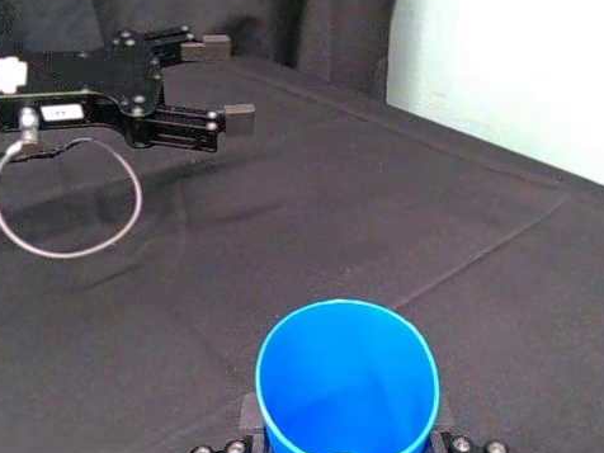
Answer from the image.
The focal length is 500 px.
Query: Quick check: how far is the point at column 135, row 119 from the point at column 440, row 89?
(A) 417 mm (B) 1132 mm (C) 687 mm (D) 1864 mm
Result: C
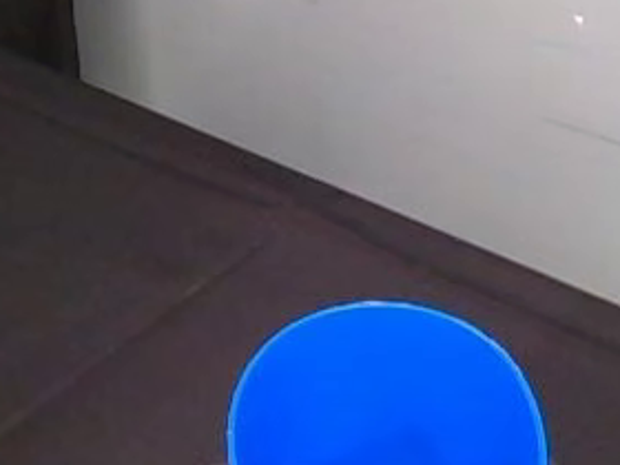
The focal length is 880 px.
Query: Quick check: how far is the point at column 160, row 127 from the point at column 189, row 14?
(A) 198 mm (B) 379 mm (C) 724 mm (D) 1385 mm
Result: B
